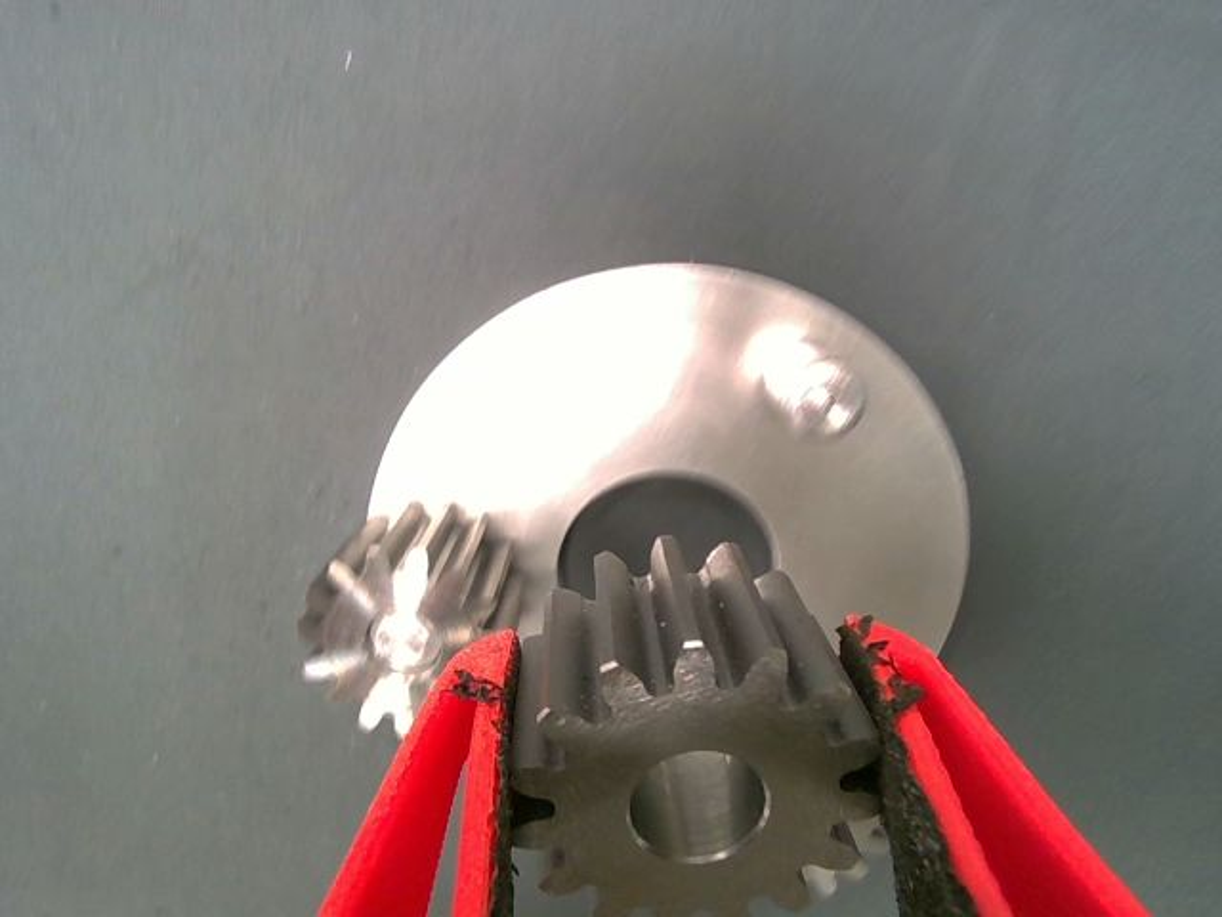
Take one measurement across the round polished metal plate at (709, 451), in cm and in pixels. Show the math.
Physical size ≈ 12.6 cm
Edges: (390, 439), (957, 461)
Size in pixels = √((957 - 390)² + (461 - 439)²) = 567 px
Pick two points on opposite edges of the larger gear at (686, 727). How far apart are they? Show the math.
Physical size ≈ 3.8 cm
Edges: (516, 727), (871, 727)
Size in pixels = 871 - 516 = 355 px
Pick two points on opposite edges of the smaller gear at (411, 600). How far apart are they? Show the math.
Physical size ≈ 4.4 cm
Edges: (332, 680), (487, 525)
Size in pixels = √((487 - 332)² + (680 - 525)²) = 219 px
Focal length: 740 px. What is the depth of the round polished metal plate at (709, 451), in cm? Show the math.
Depth = focal length · physical size / size in pixels = 740 · 12.6 / 567 = 16.4 cm
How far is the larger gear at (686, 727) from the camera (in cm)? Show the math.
Depth = focal length · physical size / size in pixels = 740 · 3.8 / 355 = 7.9 cm
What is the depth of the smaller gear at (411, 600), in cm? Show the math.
Depth = focal length · physical size / size in pixels = 740 · 4.4 / 219 = 14.9 cm
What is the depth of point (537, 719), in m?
0.076
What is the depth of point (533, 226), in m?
0.154
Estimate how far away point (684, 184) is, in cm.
15.3
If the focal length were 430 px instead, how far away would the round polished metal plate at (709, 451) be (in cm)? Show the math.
Depth = focal length · physical size / size in pixels = 430 · 12.6 / 567 = 9.6 cm
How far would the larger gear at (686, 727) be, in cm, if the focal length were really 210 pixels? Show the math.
Depth = focal length · physical size / size in pixels = 210 · 3.8 / 355 = 2.2 cm
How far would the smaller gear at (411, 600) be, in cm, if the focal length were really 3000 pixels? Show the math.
Depth = focal length · physical size / size in pixels = 3000 · 4.4 / 219 = 60.3 cm
